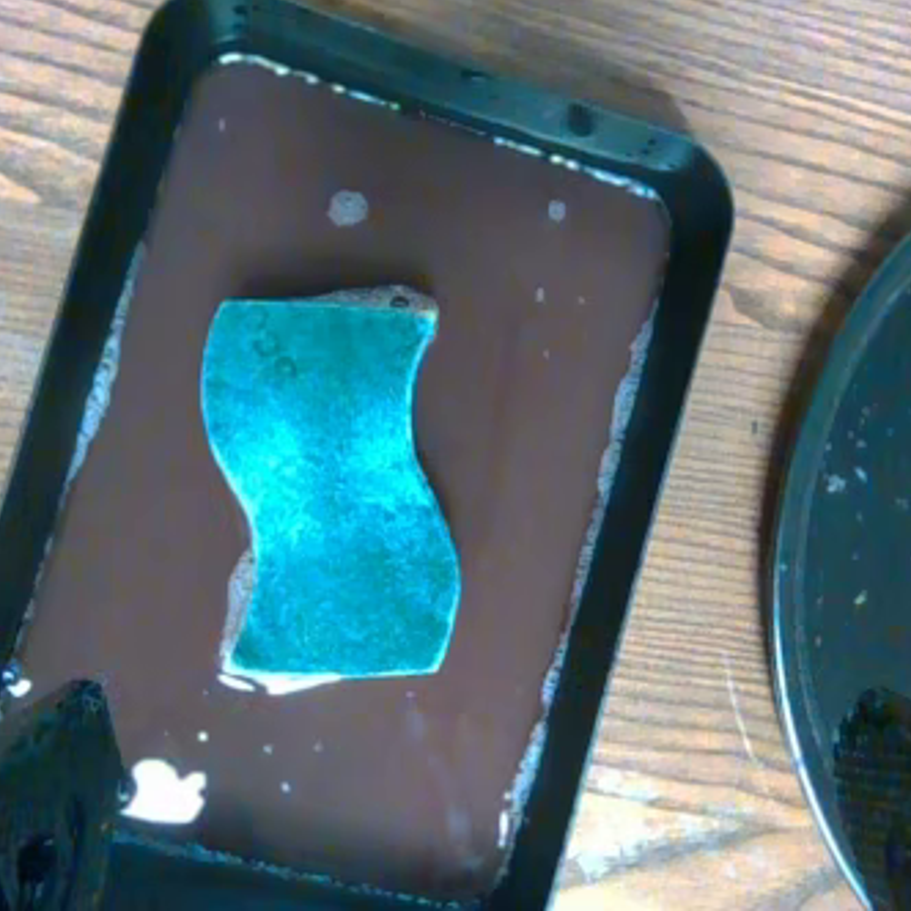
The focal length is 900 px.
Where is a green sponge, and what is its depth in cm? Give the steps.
Position in the image: (347, 610)
Edges: (313, 301), (347, 675)
Size in pixels = √((347 − 313)² + (675 − 301)²) = 376 px
Real size ≈ 11.5 cm
Distance from the camera = focal length × real size ÷ size in pixels = 900 × 11.5 ÷ 376 = 27.5 cm
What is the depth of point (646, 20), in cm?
32.5
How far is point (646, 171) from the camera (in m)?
0.310
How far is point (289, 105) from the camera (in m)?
0.299
